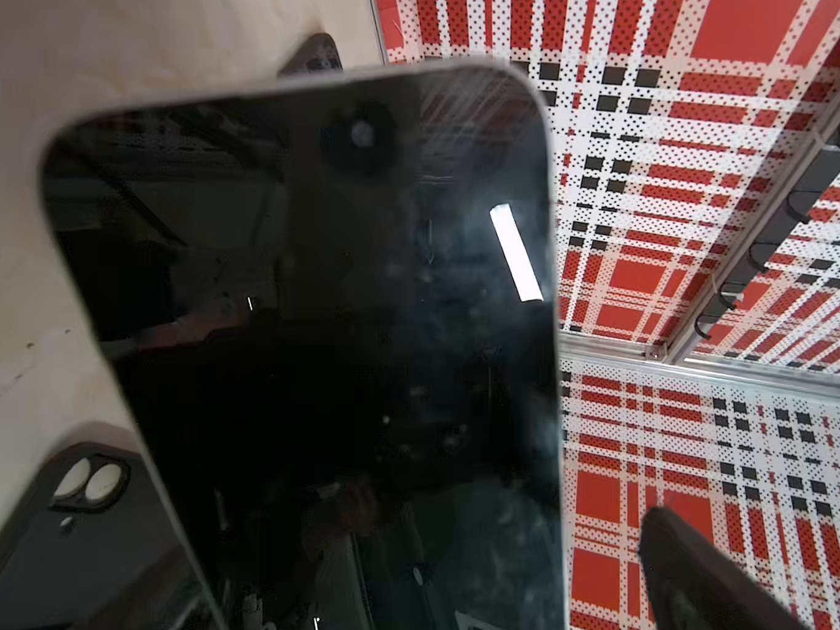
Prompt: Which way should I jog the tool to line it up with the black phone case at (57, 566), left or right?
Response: Left.

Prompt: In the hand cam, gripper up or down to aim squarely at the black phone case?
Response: Down.

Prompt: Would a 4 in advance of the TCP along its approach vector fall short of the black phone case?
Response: No.

